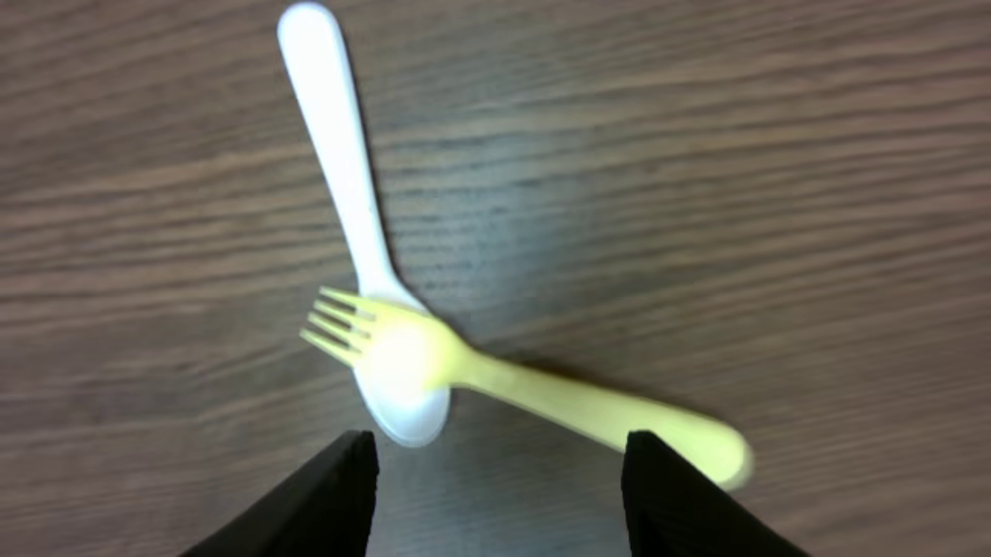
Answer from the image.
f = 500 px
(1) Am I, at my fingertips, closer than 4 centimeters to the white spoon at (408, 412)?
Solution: No.
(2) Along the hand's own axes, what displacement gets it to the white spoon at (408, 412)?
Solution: Left 2.8 centimeters, then down 4.1 centimeters, then forward 6.3 centimeters.
